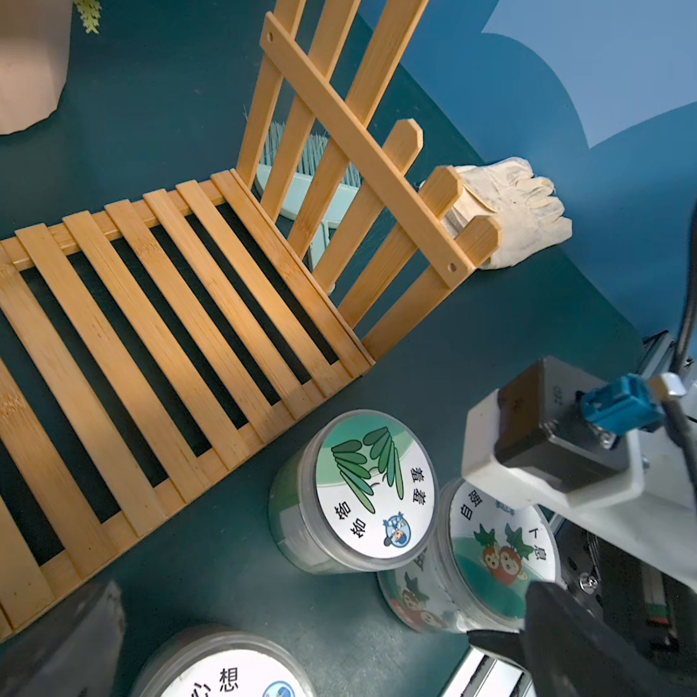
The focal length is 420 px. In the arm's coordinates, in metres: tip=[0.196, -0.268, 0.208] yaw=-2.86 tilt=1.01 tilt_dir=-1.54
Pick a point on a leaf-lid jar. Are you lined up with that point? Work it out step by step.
Leaf-lid jar: pixel (372, 496)
Going straight down, the gripper lands at: (201, 597)
Gap right in the image: about 0.074 m
Gap up in the image: about 0.043 m
Image right, in the arm's axes = (cos(yaw), sin(yaw)) = (cos(-2.86), sin(-2.86)) = (-0.961, -0.278)
Image up, in the arm's axes = (-sin(yaw), cos(yaw)) = (0.278, -0.961)
Move = gap right * image right + gap up * image up = 0.074 * (-0.961, -0.278) + 0.043 * (0.278, -0.961) = (-0.059, -0.062) m
Target = tip + move = (0.196, -0.268) + (-0.059, -0.062) = (0.137, -0.330) m
Length of the move = sqrt((-0.059)^2 + (-0.062)^2) = 0.086 m
Lined up (within 0.02 m)? 0.086 >= 0.02, so no
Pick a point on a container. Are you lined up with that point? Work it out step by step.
Container: pixel (500, 552)
Going straight down, the gripper lands at: (201, 597)
Gap right in the image: about 0.148 m
Gap up in the image: about 0.020 m
Image right, in the arm's axes = (cos(yaw), sin(yaw)) = (cos(-2.86), sin(-2.86)) = (-0.961, -0.278)
Image up, in the arm's axes = (-sin(yaw), cos(yaw)) = (0.278, -0.961)
Move = gap right * image right + gap up * image up = 0.148 * (-0.961, -0.278) + 0.020 * (0.278, -0.961) = (-0.137, -0.060) m
Target = tip + move = (0.196, -0.268) + (-0.137, -0.060) = (0.059, -0.328) m
Length of the move = sqrt((-0.137)^2 + (-0.060)^2) = 0.150 m
Lined up (within 0.02 m)? 0.150 >= 0.02, so no
